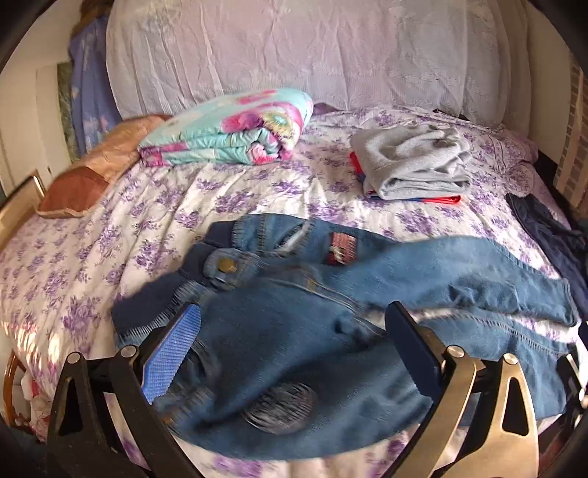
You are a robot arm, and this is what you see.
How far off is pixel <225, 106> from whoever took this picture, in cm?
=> 54.6 cm
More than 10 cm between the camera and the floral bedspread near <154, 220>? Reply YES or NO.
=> YES
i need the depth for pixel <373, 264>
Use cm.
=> 19.5 cm
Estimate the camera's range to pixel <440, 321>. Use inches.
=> 6.8 in
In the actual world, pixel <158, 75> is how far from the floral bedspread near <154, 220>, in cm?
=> 76.4 cm
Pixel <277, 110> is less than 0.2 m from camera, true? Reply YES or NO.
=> NO
